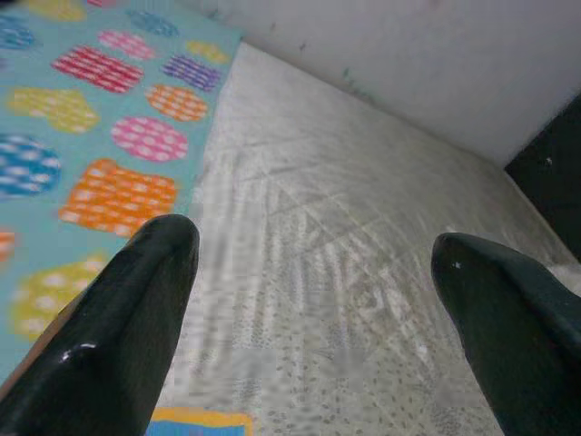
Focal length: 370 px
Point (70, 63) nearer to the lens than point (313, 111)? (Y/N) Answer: Y
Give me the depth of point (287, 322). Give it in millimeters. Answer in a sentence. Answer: It's about 501 millimetres away.
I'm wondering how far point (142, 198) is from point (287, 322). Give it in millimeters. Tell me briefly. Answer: ~274 millimetres
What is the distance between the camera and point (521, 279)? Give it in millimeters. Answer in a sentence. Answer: It's about 70 millimetres away.
